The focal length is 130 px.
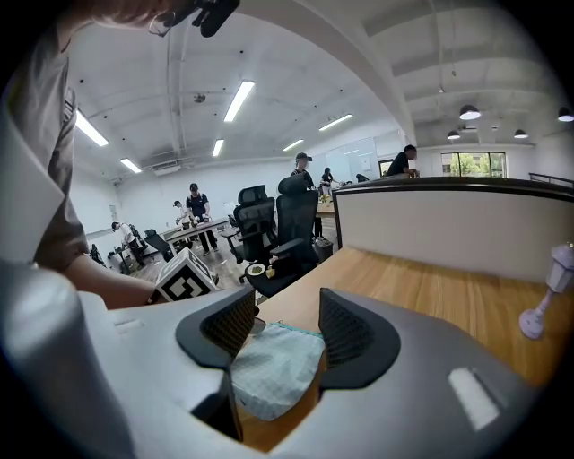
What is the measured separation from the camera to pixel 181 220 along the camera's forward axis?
13.418 ft

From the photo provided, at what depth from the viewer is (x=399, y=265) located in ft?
1.176

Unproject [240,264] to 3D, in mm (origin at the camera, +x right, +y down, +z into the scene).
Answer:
(-855, 740, 2386)

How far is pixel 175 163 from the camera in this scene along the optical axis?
3.861 metres

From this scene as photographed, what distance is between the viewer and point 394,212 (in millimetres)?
379

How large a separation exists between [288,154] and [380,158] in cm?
403.6

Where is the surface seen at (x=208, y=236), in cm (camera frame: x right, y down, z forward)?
(-200.7, 28.7, 318.6)

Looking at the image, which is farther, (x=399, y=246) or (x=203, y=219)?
(x=203, y=219)

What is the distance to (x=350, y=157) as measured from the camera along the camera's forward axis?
4508 mm

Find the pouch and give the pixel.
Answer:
[273, 368]

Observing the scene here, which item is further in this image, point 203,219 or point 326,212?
point 203,219

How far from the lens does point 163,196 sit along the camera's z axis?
4016mm

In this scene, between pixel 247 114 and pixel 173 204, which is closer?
pixel 247 114

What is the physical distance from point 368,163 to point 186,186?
6.769m

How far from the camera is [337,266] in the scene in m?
0.457

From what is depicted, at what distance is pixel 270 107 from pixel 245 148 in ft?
7.935

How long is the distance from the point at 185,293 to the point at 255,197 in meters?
1.260

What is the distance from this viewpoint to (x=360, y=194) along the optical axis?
46.0cm
